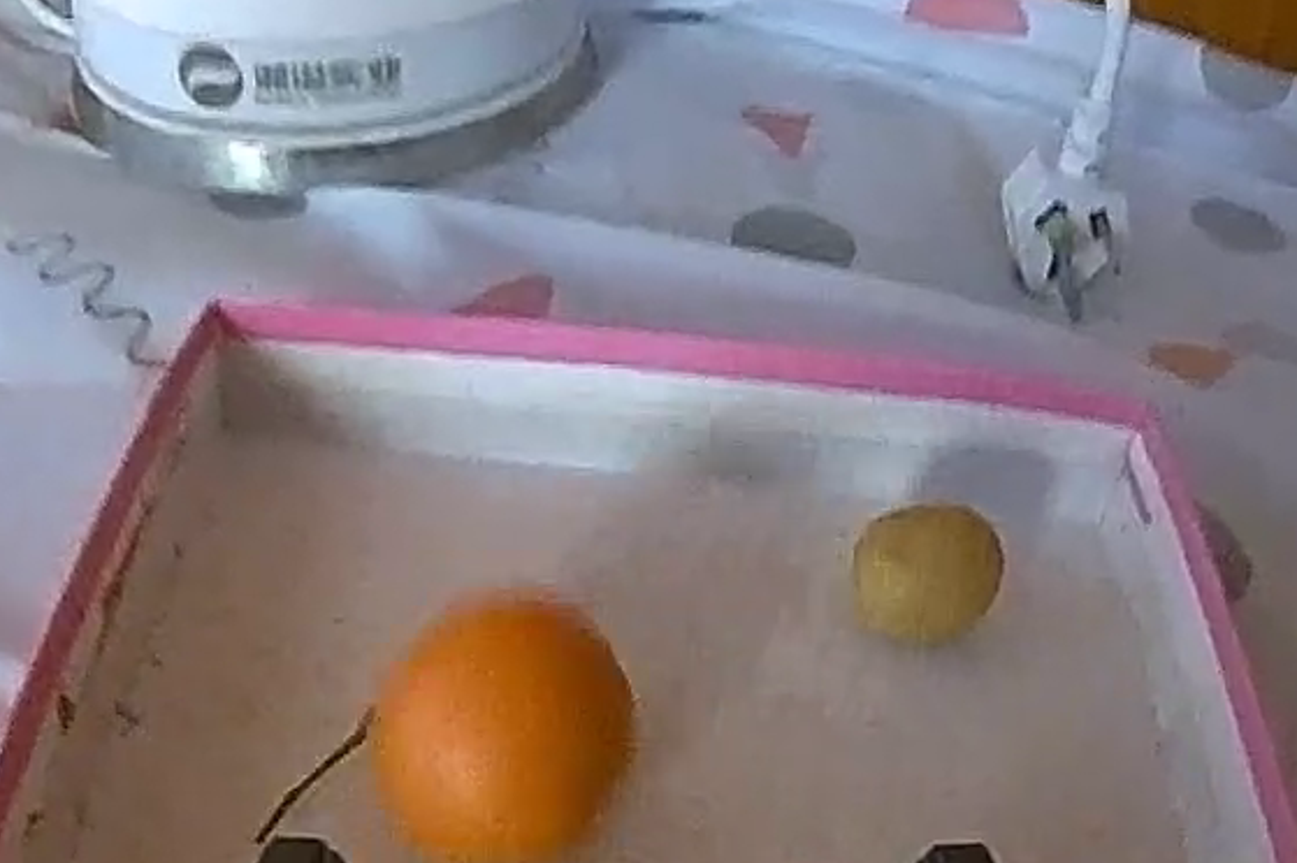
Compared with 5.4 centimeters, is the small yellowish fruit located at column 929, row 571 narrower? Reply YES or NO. YES.
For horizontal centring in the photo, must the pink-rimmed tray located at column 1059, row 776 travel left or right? Left.
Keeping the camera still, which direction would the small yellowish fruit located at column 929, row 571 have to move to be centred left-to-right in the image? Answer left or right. Left.
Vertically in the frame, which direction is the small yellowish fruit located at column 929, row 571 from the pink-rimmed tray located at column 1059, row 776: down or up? Up.
